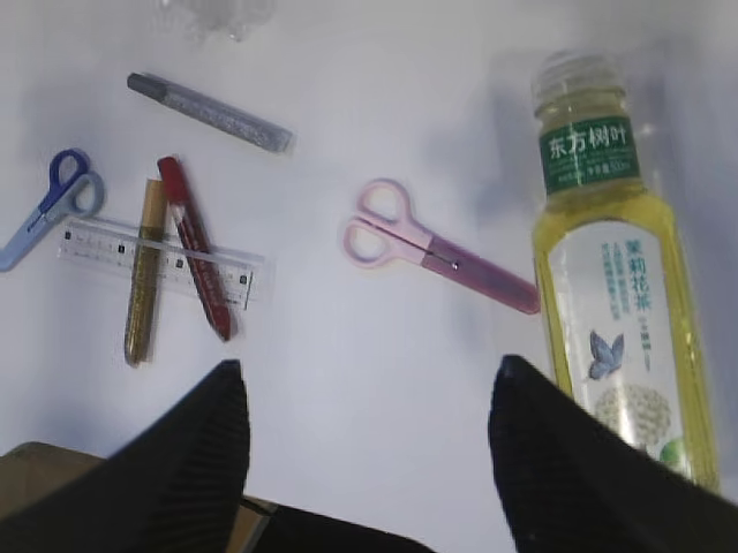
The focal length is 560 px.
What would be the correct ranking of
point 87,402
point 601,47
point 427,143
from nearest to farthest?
point 601,47 < point 427,143 < point 87,402

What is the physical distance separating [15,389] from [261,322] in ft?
0.775

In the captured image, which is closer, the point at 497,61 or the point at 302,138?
the point at 497,61

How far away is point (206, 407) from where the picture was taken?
0.094 m

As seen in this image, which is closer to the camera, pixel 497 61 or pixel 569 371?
pixel 569 371

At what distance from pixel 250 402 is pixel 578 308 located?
22.6cm

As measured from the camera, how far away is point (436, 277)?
12.82 inches

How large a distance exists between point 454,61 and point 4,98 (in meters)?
0.367

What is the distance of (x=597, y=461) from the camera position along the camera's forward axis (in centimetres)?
7.9

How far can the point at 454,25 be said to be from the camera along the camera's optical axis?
12.61 inches

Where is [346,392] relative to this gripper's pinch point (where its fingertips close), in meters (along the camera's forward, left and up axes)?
(0.226, 0.014, -0.059)

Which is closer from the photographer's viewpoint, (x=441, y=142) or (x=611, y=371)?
(x=611, y=371)

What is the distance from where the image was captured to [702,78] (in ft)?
0.905

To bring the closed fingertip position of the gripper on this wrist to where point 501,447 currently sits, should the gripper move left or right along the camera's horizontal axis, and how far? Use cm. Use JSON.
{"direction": "right", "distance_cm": 2.7}

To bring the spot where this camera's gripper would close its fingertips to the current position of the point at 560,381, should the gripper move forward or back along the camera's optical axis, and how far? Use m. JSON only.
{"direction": "forward", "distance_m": 0.126}

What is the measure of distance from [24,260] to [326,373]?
0.893 ft

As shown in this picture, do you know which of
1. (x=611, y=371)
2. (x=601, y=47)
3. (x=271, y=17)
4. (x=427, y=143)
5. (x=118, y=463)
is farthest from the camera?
(x=271, y=17)

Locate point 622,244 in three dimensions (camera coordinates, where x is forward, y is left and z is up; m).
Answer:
(0.233, -0.103, 0.004)

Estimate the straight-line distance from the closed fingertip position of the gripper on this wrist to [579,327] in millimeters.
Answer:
149

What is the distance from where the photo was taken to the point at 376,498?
0.341 m

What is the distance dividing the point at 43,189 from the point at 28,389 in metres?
0.158

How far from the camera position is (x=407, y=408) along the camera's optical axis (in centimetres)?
33.3

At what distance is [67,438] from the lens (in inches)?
17.09

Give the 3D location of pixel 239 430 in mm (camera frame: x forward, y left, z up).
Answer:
(110, 26, -34)

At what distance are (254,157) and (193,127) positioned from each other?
0.054m

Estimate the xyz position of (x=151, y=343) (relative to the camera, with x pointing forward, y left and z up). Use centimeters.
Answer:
(40.3, 15.5, -6.3)

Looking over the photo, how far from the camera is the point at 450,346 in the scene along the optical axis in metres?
0.323
